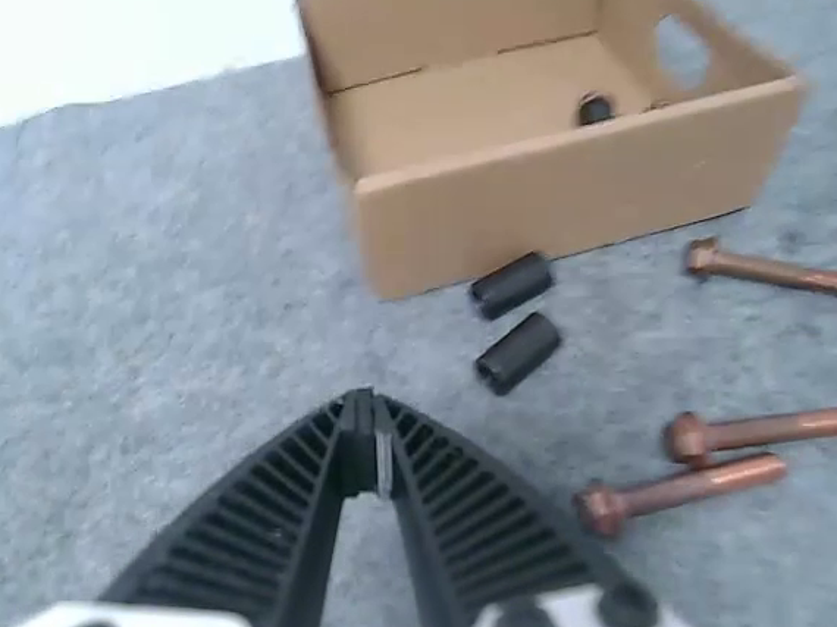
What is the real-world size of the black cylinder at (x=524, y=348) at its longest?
3.6 cm
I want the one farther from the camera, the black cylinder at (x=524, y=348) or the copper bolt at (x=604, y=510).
the black cylinder
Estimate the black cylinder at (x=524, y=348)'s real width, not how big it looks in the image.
1.7 cm
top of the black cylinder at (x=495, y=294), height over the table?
1.6 cm
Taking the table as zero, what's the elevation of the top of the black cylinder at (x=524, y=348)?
1.6 cm
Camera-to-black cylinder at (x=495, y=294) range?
28.2 cm
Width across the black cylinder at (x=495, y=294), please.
1.7 cm
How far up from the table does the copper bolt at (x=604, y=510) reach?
1.6 cm
